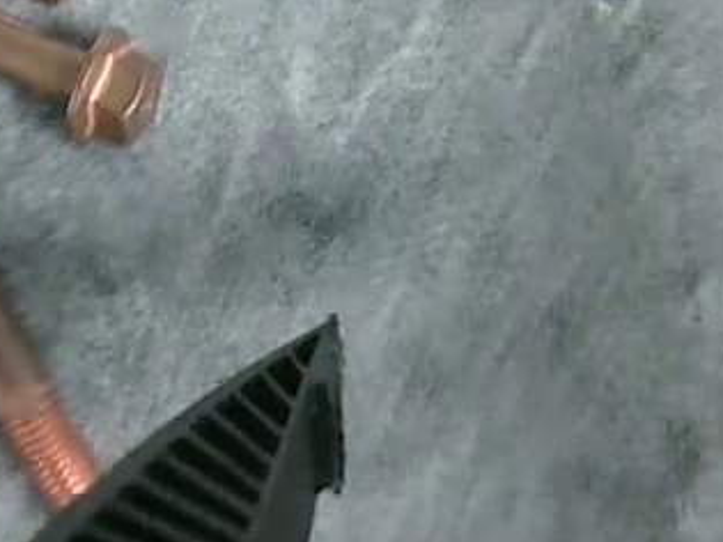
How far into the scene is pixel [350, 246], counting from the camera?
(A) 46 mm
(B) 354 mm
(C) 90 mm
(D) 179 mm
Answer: (D) 179 mm
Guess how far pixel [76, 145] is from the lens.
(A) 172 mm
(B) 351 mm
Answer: (A) 172 mm
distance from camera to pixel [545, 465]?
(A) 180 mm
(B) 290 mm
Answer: (A) 180 mm
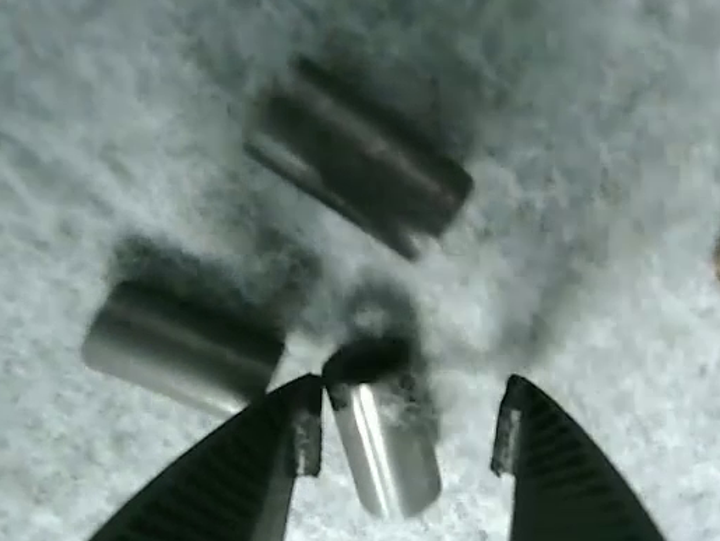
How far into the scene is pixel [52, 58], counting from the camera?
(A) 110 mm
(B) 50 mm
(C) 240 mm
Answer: (A) 110 mm
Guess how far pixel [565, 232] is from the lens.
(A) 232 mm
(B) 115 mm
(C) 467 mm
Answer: (B) 115 mm
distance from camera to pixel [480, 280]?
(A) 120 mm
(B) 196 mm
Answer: (A) 120 mm
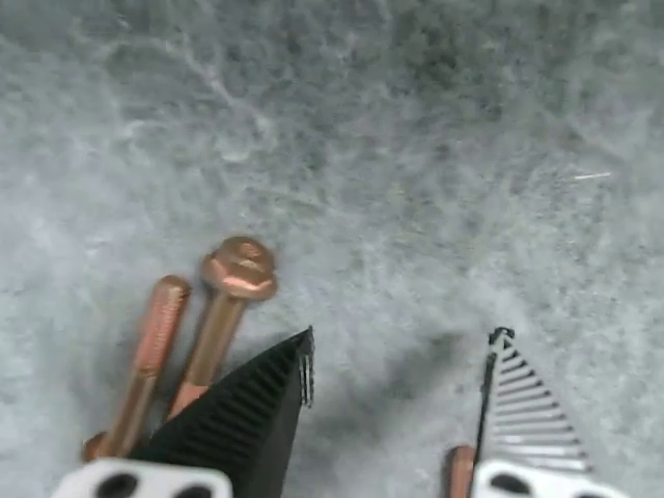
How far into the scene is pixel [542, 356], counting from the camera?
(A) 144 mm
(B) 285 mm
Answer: (A) 144 mm
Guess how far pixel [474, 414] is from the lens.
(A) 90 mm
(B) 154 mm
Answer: (B) 154 mm
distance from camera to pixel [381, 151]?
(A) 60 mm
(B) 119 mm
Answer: (B) 119 mm
